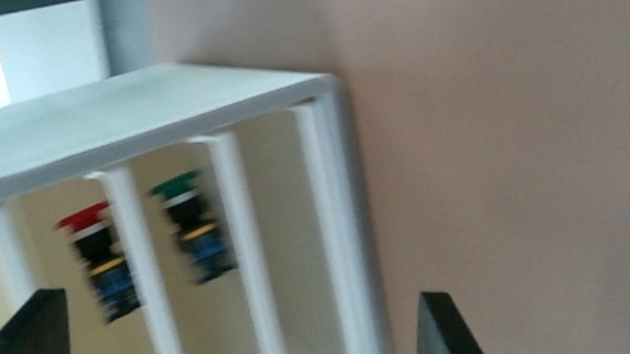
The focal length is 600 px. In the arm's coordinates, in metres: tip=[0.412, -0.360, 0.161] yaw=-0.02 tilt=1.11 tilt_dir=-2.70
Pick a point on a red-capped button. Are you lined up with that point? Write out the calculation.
Red-capped button: pixel (97, 258)
Spot straight below the gripper: (619, 149)
Error right in the picture ≈ -0.217 m
Error up in the picture ≈ -0.149 m
Picture right, in the arm's axes = (cos(yaw), sin(yaw)) = (cos(-0.02), sin(-0.02)) = (1.000, -0.020)
Picture up, in the arm's axes = (-sin(yaw), cos(yaw)) = (0.020, 1.000)
Move = error right · picture right + error up · picture up = -0.217 · (1.000, -0.020) + (-0.149) · (0.020, 1.000) = (-0.220, -0.145) m
New position = tip + move = (0.412, -0.360) + (-0.220, -0.145) = (0.192, -0.505) m
Length of the move = √((-0.220)² + (-0.145)²) = 0.263 m
Lined up (within 0.02 m)? 0.263 ≥ 0.02, so no
